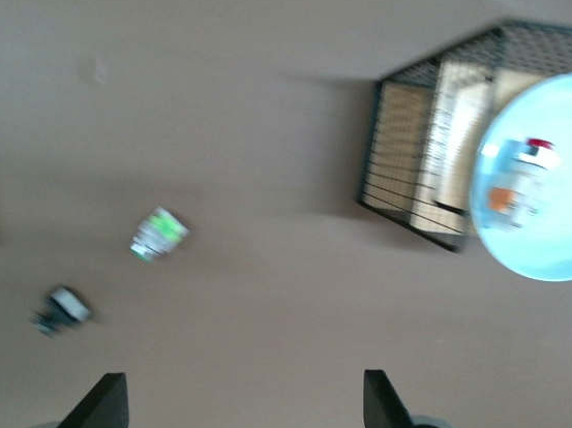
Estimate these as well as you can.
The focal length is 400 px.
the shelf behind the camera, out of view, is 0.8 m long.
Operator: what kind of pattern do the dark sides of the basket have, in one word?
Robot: mesh
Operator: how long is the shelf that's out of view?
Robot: the shelf is 0.8 m long.
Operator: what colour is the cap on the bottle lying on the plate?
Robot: dark red
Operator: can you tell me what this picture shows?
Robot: a blurry view down at a plain surface with a plate holding a bottle, a wire basket and two small items off to the left, with gripper fingers at the bottom edge.
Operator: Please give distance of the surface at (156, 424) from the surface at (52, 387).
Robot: approx 6in
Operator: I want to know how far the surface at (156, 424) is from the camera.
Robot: Roughly 22in.
